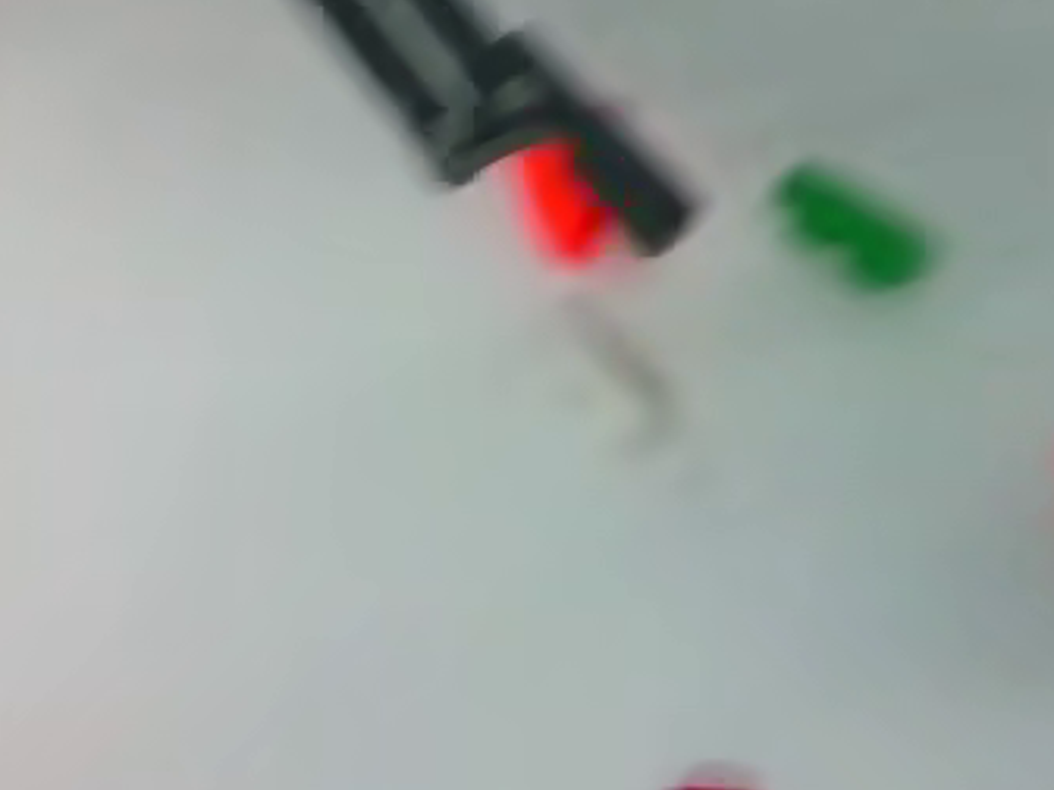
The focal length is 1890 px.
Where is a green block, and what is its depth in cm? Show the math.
Location: (883, 249)
Edge pixels: (779, 182), (917, 274)
Apparent span = sqrt((917 - 779)^2 + (274 - 182)^2) = 166 px
Actual span: about 3.6 cm
Distance from the camera = focal length * actual span / apparent span = 1890 * 3.6 / 166 = 41.0 cm
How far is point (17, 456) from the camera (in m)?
0.396
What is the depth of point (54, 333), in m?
0.409
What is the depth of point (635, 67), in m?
0.425
